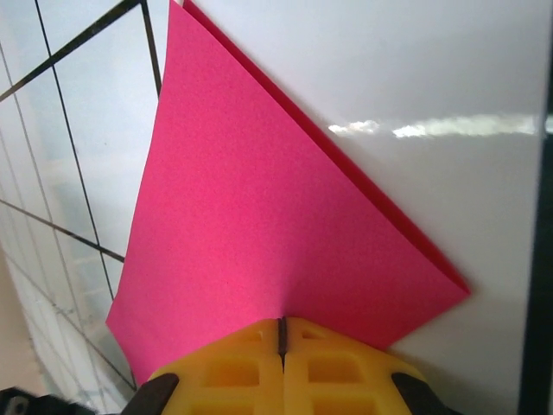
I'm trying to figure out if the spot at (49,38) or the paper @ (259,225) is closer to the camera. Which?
Going with the paper @ (259,225).
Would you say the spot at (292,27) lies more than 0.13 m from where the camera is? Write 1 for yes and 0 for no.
0
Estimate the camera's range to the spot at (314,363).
7.1 cm or so.
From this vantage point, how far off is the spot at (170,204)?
It's about 12.0 cm away.
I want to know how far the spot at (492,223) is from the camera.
About 5.3 cm from the camera.
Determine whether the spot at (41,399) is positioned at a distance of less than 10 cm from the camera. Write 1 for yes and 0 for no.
0
